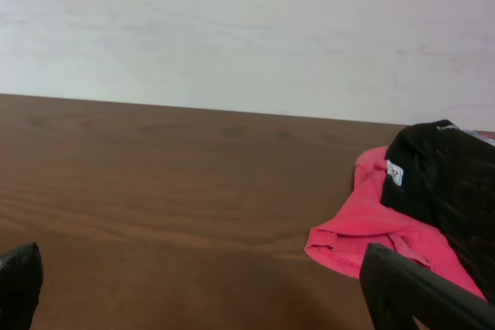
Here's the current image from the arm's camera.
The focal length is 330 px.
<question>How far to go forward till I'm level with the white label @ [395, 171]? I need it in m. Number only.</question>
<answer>0.311</answer>
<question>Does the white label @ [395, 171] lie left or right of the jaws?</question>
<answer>right</answer>
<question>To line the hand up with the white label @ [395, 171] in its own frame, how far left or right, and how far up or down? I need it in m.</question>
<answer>0.259 right, 0.134 down</answer>
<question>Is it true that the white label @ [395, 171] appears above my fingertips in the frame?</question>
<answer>yes</answer>
